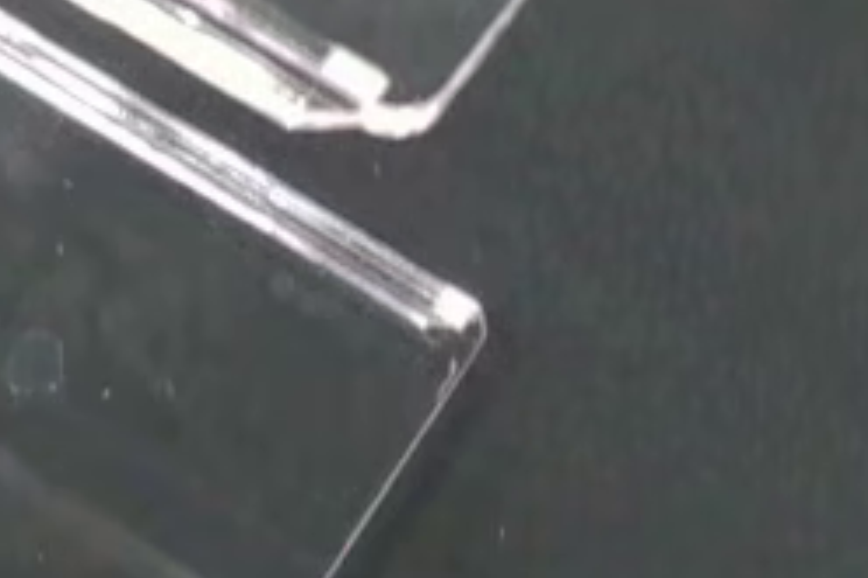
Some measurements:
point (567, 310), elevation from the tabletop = 0.00 metres
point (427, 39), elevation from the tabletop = 0.19 metres
